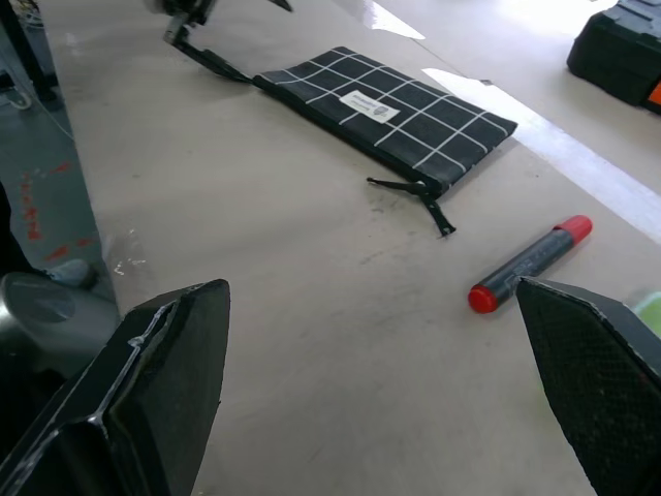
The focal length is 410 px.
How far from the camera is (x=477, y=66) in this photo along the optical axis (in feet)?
1.344

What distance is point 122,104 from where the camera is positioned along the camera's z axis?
0.349 m

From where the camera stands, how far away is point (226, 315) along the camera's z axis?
9.9 cm

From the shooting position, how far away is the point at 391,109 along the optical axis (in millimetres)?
344

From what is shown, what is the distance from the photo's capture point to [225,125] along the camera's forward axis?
0.335m

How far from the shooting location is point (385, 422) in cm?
18.4

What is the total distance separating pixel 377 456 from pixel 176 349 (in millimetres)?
137

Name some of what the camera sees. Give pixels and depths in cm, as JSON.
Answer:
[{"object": "pouch", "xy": [386, 109], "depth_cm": 34.4}, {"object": "marker", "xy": [527, 265], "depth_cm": 23.6}]

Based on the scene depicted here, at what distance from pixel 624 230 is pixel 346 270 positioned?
0.625 feet

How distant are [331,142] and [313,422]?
8.46 inches

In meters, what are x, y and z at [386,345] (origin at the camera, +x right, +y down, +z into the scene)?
(0.032, 0.050, 0.210)

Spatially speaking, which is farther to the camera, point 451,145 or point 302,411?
point 451,145

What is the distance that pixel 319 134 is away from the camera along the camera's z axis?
32.8cm

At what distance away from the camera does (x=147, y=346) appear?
0.065 meters

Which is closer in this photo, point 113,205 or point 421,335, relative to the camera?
point 421,335

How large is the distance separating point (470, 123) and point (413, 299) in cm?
18.3

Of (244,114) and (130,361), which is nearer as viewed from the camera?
(130,361)

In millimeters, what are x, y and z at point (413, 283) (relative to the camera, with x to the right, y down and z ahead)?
(51, 20, 237)
